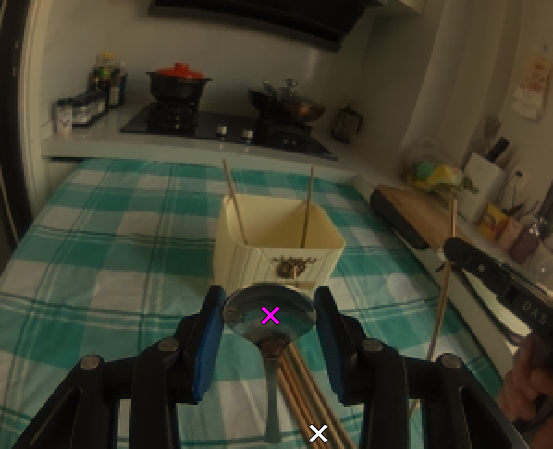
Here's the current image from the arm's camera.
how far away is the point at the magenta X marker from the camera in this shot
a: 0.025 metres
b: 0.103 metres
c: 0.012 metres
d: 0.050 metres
b
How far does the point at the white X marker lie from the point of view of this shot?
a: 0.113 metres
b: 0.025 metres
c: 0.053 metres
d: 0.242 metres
d
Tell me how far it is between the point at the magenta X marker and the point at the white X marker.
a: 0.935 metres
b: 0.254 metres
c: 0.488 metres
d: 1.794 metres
b
